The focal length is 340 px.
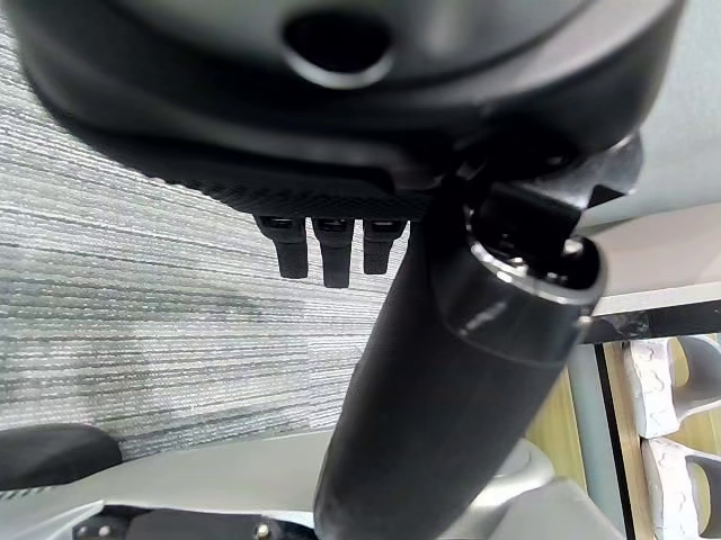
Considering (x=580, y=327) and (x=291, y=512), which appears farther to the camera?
(x=291, y=512)

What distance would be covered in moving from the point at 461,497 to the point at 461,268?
44 mm

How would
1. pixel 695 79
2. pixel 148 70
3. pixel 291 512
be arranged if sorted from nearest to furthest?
pixel 148 70
pixel 291 512
pixel 695 79

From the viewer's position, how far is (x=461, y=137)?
51mm

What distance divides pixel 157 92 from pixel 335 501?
0.259ft

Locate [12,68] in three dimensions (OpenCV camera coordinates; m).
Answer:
(-0.267, -0.158, 0.241)

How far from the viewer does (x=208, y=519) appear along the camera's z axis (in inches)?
4.80

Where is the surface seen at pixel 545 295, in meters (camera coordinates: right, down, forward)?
(0.024, 0.002, 0.048)

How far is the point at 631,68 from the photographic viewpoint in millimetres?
45

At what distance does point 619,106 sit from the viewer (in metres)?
0.050

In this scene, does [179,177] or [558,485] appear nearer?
[179,177]

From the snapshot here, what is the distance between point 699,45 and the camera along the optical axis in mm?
402

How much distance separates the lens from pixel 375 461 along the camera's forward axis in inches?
2.45

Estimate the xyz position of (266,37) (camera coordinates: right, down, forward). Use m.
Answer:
(-0.013, -0.029, 0.040)

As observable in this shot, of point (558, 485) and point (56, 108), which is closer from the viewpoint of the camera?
point (56, 108)

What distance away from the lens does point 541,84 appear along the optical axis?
0.044 meters

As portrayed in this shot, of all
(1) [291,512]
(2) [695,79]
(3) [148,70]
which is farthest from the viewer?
(2) [695,79]

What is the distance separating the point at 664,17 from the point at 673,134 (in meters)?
0.621

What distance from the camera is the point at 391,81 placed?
44mm

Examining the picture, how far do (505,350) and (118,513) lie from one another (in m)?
0.150

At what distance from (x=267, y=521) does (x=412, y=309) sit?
0.116m

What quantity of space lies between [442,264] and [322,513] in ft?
0.214

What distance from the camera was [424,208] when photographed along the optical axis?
0.251 ft
